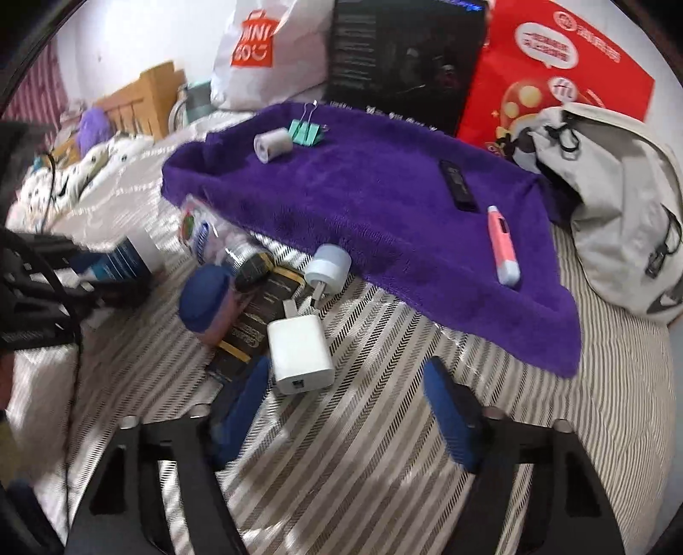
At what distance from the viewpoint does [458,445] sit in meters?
0.07

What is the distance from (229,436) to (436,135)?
315 mm

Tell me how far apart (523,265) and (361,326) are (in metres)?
0.14

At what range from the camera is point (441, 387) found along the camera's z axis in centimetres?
8.8

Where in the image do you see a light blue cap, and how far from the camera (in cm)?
(329,267), 14.3 cm

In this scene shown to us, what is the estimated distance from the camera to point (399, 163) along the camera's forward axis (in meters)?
0.25

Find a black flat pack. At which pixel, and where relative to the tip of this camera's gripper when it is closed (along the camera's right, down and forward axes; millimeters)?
[256, 316], offset (-49, -23, 5)

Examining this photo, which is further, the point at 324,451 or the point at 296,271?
the point at 296,271

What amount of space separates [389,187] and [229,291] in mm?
167

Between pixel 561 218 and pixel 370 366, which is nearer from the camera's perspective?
pixel 370 366

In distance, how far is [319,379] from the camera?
0.11 meters

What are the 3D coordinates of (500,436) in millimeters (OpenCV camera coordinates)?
(44, 42, 57)

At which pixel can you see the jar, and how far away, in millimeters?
(209, 303), 111 millimeters

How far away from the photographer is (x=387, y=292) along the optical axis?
16.0cm

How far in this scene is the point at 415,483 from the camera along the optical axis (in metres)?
0.10

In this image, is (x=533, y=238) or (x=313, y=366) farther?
(x=533, y=238)

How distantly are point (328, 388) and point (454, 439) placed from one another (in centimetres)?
7.1

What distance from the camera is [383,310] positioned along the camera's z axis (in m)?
0.15

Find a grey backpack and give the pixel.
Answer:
[615,205]

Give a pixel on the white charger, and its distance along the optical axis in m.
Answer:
(301, 354), 0.109 m

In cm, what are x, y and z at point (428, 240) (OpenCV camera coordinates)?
(6.0, -3.8, 18.5)

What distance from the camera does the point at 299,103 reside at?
0.923ft
